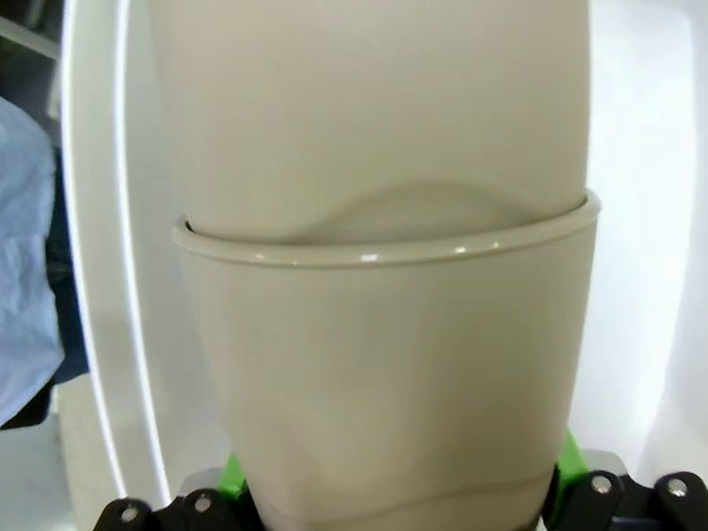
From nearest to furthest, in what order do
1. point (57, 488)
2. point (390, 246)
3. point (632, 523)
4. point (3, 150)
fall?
point (390, 246) → point (632, 523) → point (3, 150) → point (57, 488)

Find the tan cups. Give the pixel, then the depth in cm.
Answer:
(385,382), 6.6 cm

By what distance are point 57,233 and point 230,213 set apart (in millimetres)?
531

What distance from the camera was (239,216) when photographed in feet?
0.212

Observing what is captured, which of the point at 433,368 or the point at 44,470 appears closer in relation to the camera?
the point at 433,368

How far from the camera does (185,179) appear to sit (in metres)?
0.070

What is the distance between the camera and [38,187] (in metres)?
0.436

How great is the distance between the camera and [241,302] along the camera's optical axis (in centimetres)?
6.7

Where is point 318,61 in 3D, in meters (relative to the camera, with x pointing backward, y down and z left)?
(-0.054, -0.023, 0.004)

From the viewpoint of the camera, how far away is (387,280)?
0.200ft

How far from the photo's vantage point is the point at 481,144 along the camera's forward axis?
5.9cm

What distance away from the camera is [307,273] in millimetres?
61

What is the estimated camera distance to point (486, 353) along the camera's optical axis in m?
0.067

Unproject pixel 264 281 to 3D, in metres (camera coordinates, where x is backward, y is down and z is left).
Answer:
(-0.064, 0.002, 0.011)

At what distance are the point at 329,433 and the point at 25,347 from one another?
457 millimetres

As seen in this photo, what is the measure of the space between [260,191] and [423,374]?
1.26 inches

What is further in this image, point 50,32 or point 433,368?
point 50,32
